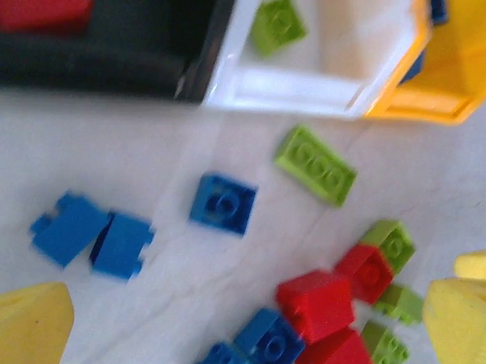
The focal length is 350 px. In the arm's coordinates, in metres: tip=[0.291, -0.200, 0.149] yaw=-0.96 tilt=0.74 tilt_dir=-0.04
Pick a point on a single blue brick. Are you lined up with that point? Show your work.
Single blue brick: pixel (223, 203)
Going straight down, the gripper lands at: (137, 249)
Error right in the picture ≈ 0.046 m
Error up in the picture ≈ 0.026 m
Picture right, in the arm's axes = (cos(yaw), sin(yaw)) = (cos(-0.96), sin(-0.96)) = (0.574, -0.819)
Picture up, in the arm's axes = (-sin(yaw), cos(yaw)) = (0.819, 0.574)
Move = error right * picture right + error up * picture up = 0.046 * (0.574, -0.819) + 0.026 * (0.819, 0.574) = (0.048, -0.023) m
Target = tip + move = (0.291, -0.200) + (0.048, -0.023) = (0.339, -0.223) m
Distance to move = sqrt(0.048^2 + (-0.023)^2) = 0.053 m
Lined up (within 0.02 m)? 0.053 >= 0.02, so no
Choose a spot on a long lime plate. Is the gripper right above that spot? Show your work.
Long lime plate: pixel (315, 164)
Going straight down, the gripper lands at: (137, 249)
Error right in the picture ≈ 0.125 m
Error up in the picture ≈ 0.055 m
Picture right, in the arm's axes = (cos(yaw), sin(yaw)) = (cos(-0.96), sin(-0.96)) = (0.574, -0.819)
Picture up, in the arm's axes = (-sin(yaw), cos(yaw)) = (0.819, 0.574)
Move = error right * picture right + error up * picture up = 0.125 * (0.574, -0.819) + 0.055 * (0.819, 0.574) = (0.117, -0.071) m
Target = tip + move = (0.291, -0.200) + (0.117, -0.071) = (0.408, -0.271) m
Distance to move = sqrt(0.117^2 + (-0.071)^2) = 0.137 m
Lined up (within 0.02 m)? 0.137 >= 0.02, so no
